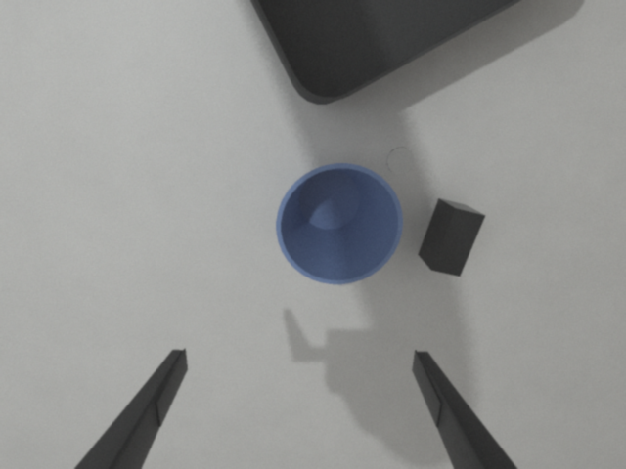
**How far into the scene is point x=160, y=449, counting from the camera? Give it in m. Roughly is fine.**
~0.37 meters

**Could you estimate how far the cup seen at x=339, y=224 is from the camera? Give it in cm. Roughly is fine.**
~29 centimeters

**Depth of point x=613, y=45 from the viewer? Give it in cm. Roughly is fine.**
~26 centimeters

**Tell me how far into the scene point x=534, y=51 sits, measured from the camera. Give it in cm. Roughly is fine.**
~26 centimeters

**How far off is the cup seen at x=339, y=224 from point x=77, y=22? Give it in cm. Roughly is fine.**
~24 centimeters

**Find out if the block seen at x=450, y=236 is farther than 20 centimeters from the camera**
yes

